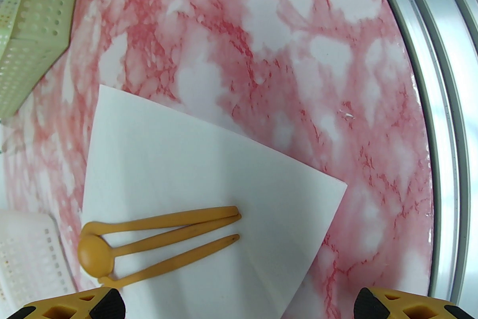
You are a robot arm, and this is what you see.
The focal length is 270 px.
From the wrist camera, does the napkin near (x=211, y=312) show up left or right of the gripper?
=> left
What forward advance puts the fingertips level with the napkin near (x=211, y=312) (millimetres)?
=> 44
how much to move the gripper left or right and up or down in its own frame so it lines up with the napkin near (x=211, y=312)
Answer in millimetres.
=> left by 11, then down by 76
